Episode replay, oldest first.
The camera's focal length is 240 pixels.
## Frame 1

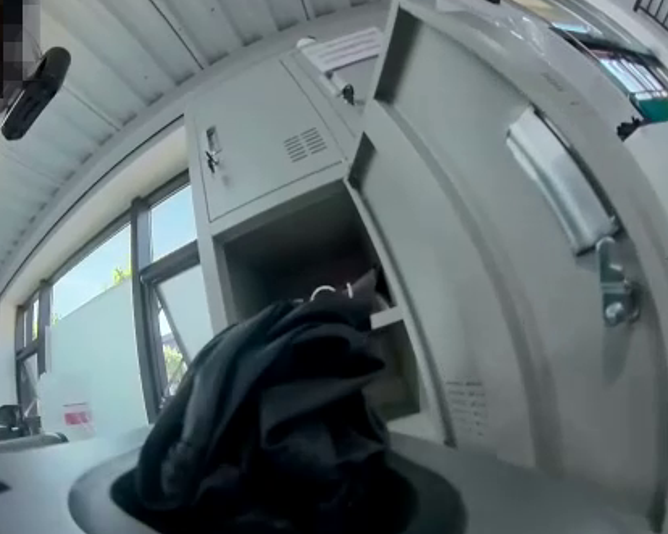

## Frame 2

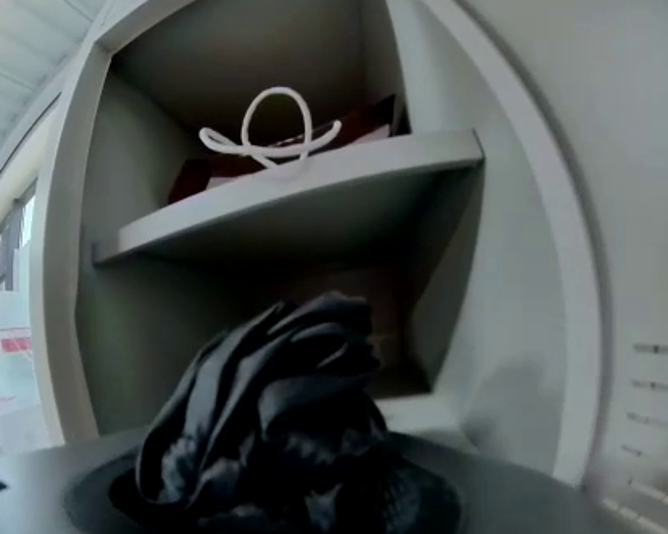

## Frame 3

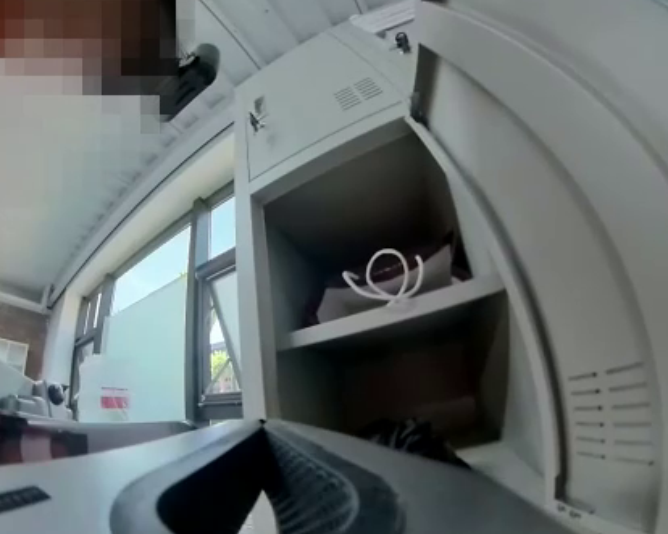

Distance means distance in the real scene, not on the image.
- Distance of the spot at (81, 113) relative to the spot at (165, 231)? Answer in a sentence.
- Measured in 3D, the distance from the spot at (165, 231) to the spot at (81, 113) is 1.199 m.
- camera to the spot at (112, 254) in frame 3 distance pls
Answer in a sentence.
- From the lens, the spot at (112, 254) in frame 3 is about 1.827 m away.
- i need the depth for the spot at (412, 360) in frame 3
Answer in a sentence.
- Measured from the camera, the spot at (412, 360) in frame 3 is 0.557 m away.
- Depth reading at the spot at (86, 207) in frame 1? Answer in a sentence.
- The distance between the lens and the spot at (86, 207) in frame 1 is 1.221 m.
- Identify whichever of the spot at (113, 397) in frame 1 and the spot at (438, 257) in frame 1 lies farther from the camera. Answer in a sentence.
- Between the spot at (113, 397) in frame 1 and the spot at (438, 257) in frame 1, the more distant from the lens is the spot at (113, 397) in frame 1.
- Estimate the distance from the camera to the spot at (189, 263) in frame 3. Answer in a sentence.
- The range from the camera to the spot at (189, 263) in frame 3 is 1.409 m.
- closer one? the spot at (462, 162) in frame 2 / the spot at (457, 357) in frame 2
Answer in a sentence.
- Of the spot at (462, 162) in frame 2 and the spot at (457, 357) in frame 2, the shallower in depth is the spot at (462, 162) in frame 2.
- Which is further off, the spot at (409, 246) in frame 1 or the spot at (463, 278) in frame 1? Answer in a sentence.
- As for the spot at (409, 246) in frame 1 and the spot at (463, 278) in frame 1, the farther away is the spot at (409, 246) in frame 1.
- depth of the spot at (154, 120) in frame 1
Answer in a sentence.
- The estimated depth of the spot at (154, 120) in frame 1 from the camera is 1.161 m.
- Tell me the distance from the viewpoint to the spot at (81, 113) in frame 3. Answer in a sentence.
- The spot at (81, 113) in frame 3 lies at roughly 1.026 m from the camera.
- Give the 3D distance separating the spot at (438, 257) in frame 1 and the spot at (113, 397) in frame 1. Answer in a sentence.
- The 3D distance between the spot at (438, 257) in frame 1 and the spot at (113, 397) in frame 1 comes to 1.895 m.
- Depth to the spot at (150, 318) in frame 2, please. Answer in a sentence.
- The z-distance from the camera to the spot at (150, 318) in frame 2 is 0.195 m.
